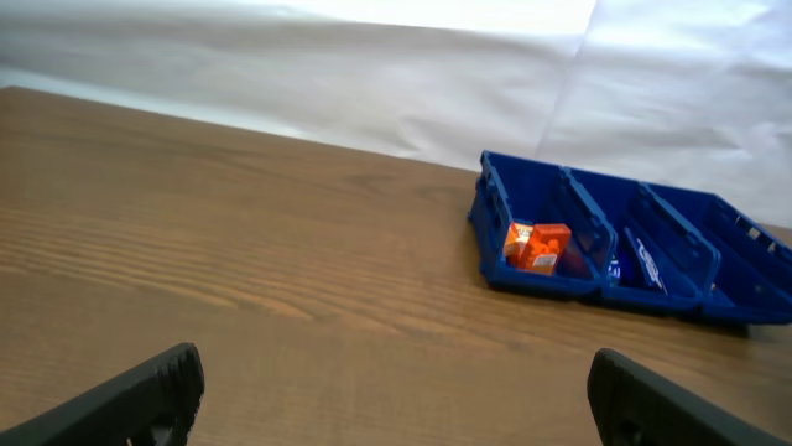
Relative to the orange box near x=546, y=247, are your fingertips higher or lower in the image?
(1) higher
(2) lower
(2)
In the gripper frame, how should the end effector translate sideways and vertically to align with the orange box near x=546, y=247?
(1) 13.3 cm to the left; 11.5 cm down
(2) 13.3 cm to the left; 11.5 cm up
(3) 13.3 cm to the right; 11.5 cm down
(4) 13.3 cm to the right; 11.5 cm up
(3)
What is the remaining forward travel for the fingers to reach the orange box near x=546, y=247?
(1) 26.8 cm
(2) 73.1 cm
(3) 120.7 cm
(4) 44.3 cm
(1)
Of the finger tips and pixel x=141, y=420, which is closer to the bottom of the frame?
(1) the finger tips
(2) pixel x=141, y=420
(2)
